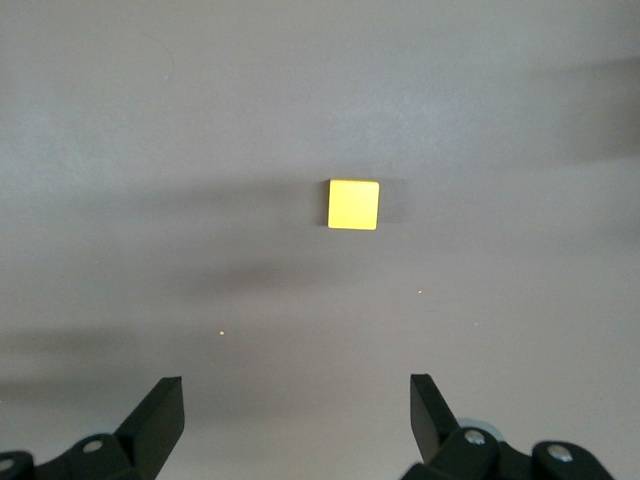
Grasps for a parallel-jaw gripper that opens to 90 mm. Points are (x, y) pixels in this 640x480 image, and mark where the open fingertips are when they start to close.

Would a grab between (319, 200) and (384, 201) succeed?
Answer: Yes

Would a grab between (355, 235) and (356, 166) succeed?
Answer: Yes

